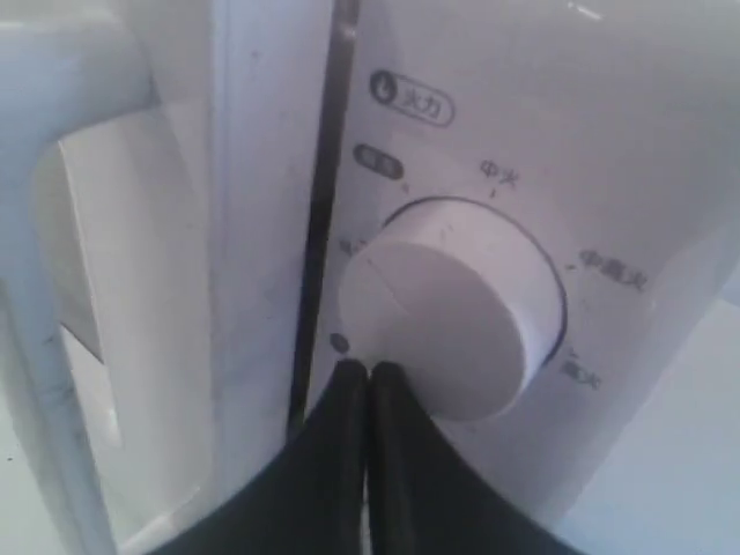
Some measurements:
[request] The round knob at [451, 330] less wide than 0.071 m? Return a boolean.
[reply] True
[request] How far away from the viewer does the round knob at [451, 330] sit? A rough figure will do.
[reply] 0.10 m.
